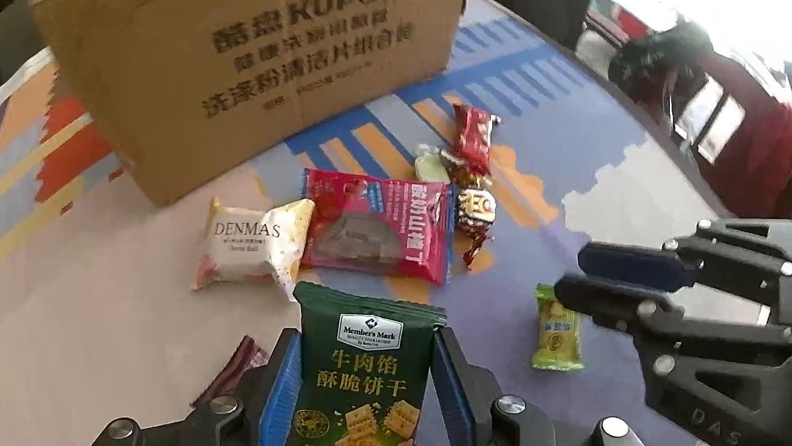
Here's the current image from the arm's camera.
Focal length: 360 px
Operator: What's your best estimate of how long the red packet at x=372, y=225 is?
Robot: About 7.3 cm.
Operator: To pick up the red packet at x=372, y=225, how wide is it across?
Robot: Around 4.9 cm, I'd say.
